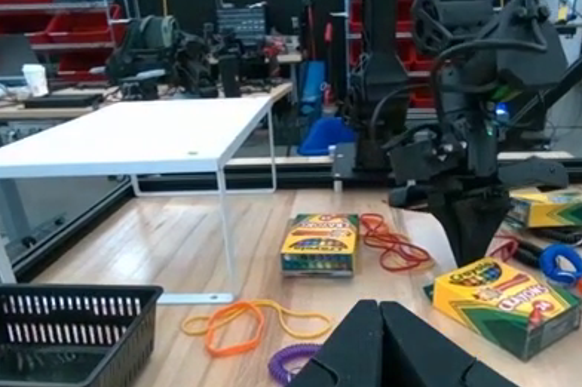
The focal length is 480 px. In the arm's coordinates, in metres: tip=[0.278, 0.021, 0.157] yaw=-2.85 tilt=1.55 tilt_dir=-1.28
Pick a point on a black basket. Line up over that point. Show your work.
Black basket: at (30, 355)
Where the gripper would land: below the image
Error right in the image ≈ -0.265 m
Error up in the image ≈ 0.226 m
Image right, in the arm's axes = (cos(yaw), sin(yaw)) = (cos(-2.85), sin(-2.85)) = (-0.958, -0.287)
Image up, in the arm's axes = (-sin(yaw), cos(yaw)) = (0.287, -0.958)
Move = error right × image right + error up × image up = -0.265 × (-0.958, -0.287) + 0.226 × (0.287, -0.958) = (0.319, -0.140) m
Goal = tip + move = (0.278, 0.021) + (0.319, -0.140) = (0.597, -0.119) m
Length of the move = √(0.319² + (-0.140)²) = 0.348 m
Lined up before the move (within 0.02 m)? 0.348 ≥ 0.02, so no
